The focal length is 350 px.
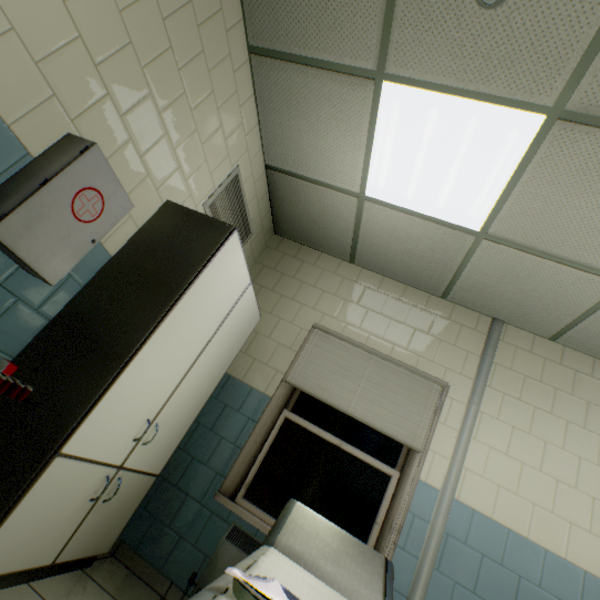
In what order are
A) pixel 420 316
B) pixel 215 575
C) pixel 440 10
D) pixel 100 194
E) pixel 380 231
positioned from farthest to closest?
pixel 420 316 > pixel 380 231 > pixel 215 575 > pixel 440 10 > pixel 100 194

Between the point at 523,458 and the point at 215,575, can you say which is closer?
the point at 215,575

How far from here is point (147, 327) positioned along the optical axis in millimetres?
1862

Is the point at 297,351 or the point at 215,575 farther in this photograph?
the point at 297,351

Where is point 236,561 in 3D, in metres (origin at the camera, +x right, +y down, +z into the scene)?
(-0.46, 1.86, 2.52)

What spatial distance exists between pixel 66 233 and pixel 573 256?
10.5ft

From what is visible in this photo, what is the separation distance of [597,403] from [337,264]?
2618 millimetres

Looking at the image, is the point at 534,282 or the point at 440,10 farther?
the point at 534,282

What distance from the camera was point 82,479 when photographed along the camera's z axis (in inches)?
70.6

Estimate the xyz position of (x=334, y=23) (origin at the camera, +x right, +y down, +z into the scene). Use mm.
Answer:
(206, -1654, 2112)

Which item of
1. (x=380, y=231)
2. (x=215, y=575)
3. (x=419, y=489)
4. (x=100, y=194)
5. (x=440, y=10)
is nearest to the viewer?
(x=100, y=194)

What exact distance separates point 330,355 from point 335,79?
2.25m

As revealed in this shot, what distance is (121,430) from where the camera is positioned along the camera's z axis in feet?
6.34

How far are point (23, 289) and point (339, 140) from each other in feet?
7.55

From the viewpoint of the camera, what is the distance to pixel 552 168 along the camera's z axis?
2200mm

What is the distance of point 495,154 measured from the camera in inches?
90.1

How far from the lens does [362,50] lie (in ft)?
7.08

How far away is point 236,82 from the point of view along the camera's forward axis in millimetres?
2546

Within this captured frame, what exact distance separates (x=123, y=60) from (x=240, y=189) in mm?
1484

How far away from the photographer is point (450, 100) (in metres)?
2.16

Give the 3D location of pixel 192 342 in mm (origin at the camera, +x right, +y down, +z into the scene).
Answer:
(-698, 273, 2259)

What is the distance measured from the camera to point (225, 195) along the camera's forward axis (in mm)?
2967

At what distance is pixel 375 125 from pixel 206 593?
8.78 feet
